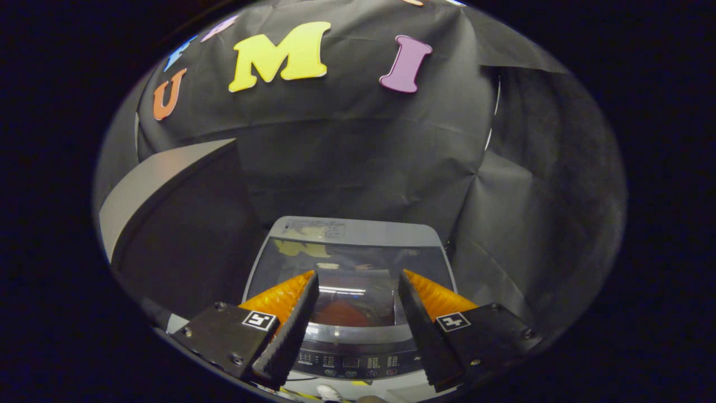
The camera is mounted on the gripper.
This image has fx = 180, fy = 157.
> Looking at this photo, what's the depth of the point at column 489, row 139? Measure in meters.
about 0.353 meters
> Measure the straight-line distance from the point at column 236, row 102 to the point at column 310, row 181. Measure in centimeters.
about 29.9 centimeters
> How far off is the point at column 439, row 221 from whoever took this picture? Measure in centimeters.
about 51.0 centimeters
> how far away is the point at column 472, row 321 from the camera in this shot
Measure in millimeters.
about 55 millimeters
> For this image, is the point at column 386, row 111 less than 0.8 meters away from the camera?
yes
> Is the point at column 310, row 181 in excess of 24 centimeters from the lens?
yes
